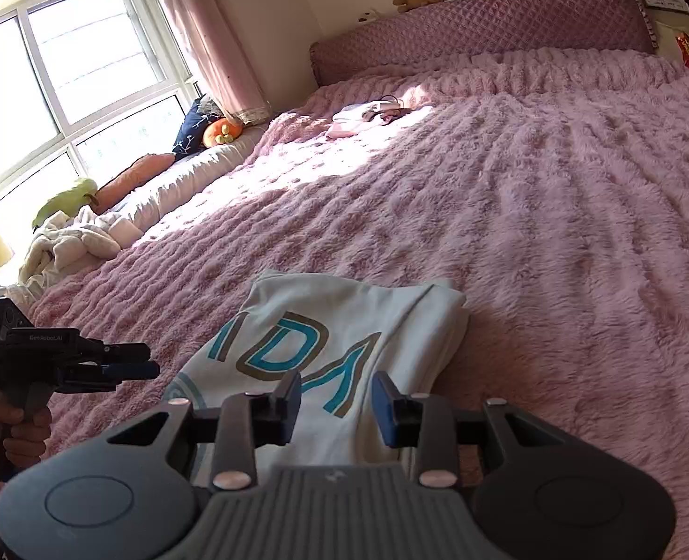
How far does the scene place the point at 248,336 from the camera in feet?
1.118

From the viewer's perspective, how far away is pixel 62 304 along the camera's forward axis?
75.5cm

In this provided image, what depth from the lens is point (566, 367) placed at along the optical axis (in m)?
0.212

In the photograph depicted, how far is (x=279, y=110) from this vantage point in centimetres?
175.3

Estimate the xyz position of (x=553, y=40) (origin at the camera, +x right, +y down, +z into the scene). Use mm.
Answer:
(1015, -1172, 1167)

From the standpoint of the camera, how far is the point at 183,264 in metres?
0.647

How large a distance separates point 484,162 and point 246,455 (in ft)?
2.105

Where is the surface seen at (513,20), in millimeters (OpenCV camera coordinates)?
(847, -1302, 1237)

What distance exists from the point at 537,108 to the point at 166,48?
2.273 metres

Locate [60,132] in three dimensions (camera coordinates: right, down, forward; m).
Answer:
(-1.599, -0.868, 1.368)

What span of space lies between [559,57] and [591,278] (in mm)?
1500

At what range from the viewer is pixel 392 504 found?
49 millimetres

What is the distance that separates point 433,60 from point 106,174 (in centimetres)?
195.7

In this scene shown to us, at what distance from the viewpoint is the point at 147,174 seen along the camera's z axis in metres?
1.504

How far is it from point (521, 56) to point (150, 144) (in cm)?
217.3

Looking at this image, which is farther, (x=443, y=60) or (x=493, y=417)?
(x=443, y=60)

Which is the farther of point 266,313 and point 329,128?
point 329,128

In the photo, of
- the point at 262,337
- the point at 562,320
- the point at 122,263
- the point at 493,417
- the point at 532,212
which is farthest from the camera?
the point at 122,263

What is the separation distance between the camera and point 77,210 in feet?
3.849

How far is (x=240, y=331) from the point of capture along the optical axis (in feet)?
1.143

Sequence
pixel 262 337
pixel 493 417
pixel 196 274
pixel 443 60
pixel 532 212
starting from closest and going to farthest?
pixel 493 417 < pixel 262 337 < pixel 532 212 < pixel 196 274 < pixel 443 60

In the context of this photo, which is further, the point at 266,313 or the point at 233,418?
the point at 266,313

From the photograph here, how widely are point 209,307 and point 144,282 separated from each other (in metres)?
0.304
